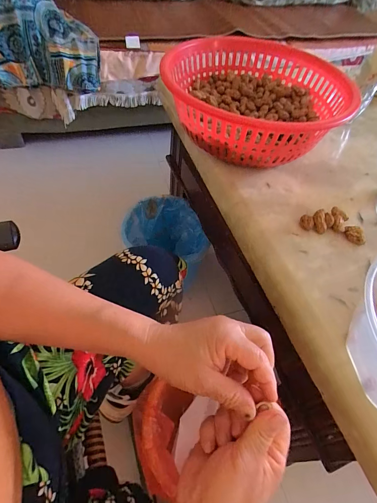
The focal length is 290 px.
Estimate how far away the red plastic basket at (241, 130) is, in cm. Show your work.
Endpoints: (165, 86), (358, 88)
Actual span: about 36.9 cm
Span in the image = sqrt((358 - 165)^2 + (88 - 86)^2) = 193 px
Distance from the camera = focal length * actual span / span in the image = 290 * 36.9 / 193 = 55.4 cm
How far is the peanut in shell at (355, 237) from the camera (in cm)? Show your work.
Endpoints: (344, 235), (364, 235)
Actual span: about 3.0 cm
Span in the image = 364 - 344 = 20 px
Distance from the camera = focal length * actual span / span in the image = 290 * 3.0 / 20 = 43.5 cm
